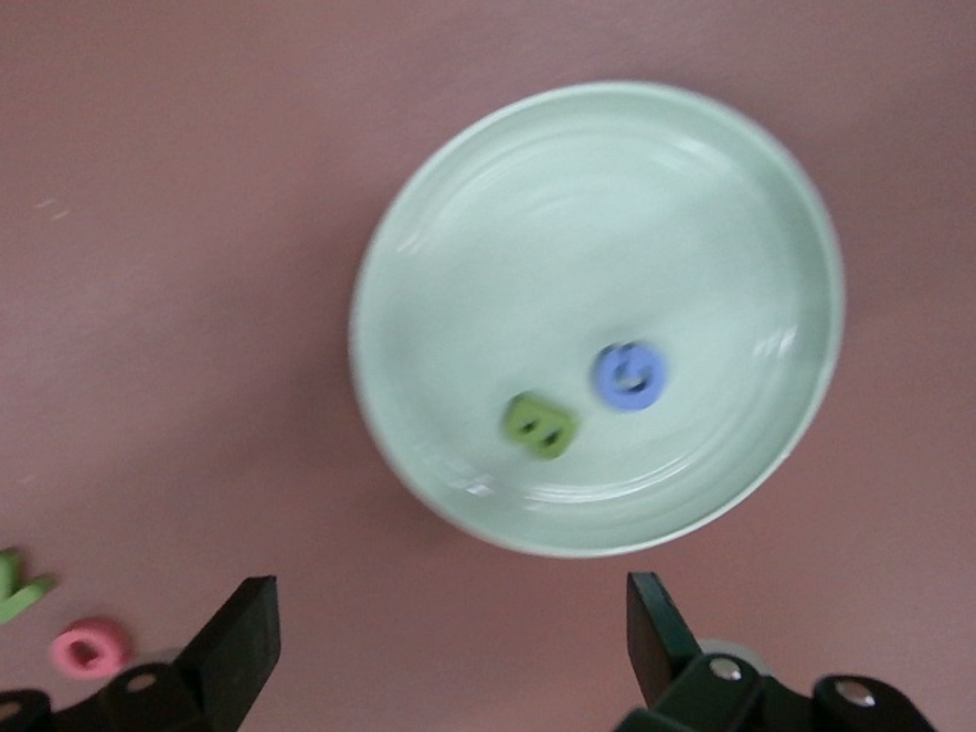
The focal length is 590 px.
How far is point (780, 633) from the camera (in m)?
0.323
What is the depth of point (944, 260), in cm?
25.9
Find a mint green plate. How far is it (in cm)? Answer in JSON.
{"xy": [459, 229], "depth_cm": 24.3}
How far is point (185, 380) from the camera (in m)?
0.265
